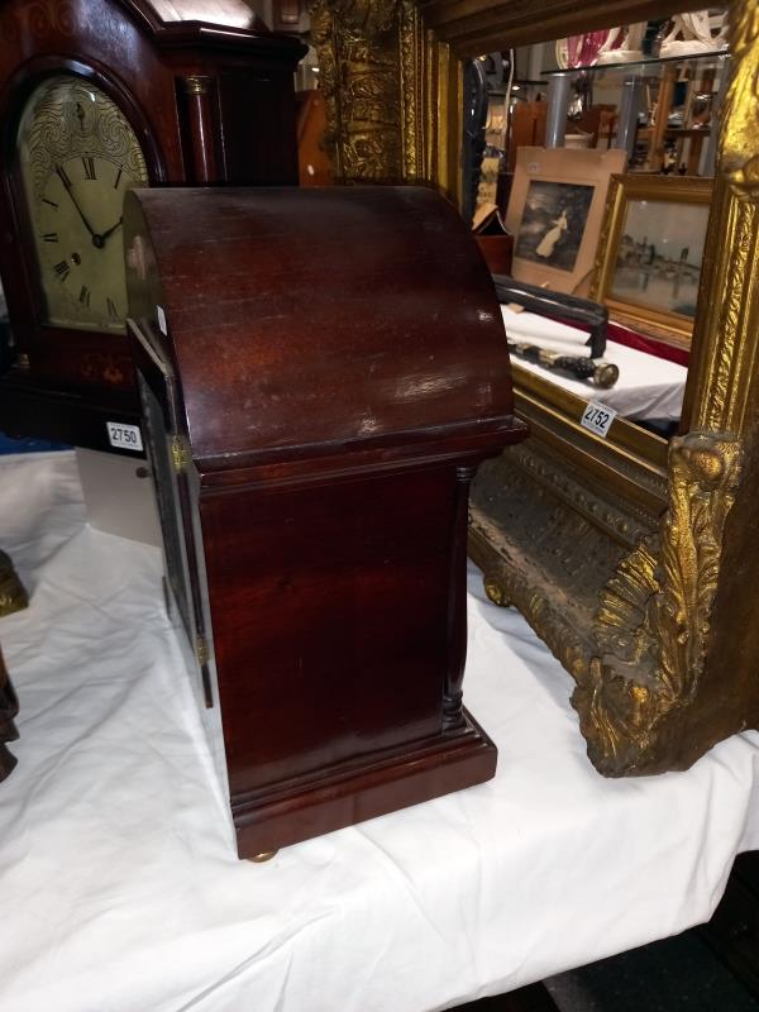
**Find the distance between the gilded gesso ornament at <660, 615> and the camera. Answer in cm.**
Approximately 65 centimetres.

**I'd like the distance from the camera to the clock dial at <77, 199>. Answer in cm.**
That's 84 centimetres.

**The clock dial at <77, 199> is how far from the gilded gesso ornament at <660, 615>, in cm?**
59 centimetres

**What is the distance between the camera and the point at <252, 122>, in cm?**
Somewhere near 81 centimetres.

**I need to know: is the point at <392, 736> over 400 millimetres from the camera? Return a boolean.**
true

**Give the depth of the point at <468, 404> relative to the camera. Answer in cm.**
Its depth is about 58 centimetres.

